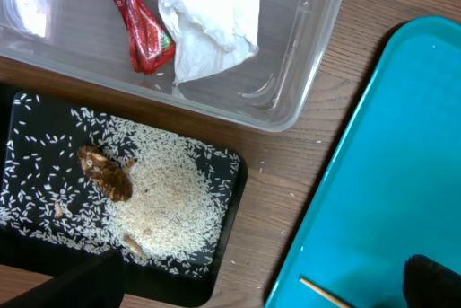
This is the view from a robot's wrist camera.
- which way should the red wrapper move sideways to be horizontally centered in the image? choose one please.
A. left B. right
- B.
- For a robot that picked up the black tray at (235, 171), which way would it carry it to reach the red wrapper, left or right in the frame?
A. right B. left
- B.
- The brown scrap: which way does the white napkin at (212, 32) have to move to get there, right or left?
A. left B. right
- A.
- with the black tray at (235, 171) as reference, is the red wrapper up or down in the image
A. up B. down
- A.
